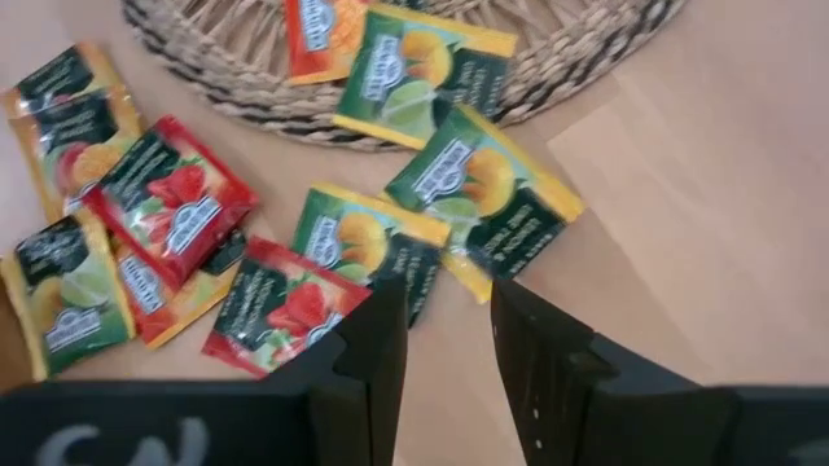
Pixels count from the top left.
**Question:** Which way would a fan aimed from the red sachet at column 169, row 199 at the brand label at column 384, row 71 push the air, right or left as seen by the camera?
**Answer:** right

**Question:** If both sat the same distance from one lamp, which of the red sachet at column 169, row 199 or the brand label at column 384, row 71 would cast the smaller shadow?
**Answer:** the brand label

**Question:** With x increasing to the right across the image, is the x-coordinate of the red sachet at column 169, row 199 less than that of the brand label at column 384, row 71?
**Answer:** yes

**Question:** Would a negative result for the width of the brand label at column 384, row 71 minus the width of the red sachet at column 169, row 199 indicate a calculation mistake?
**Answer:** no

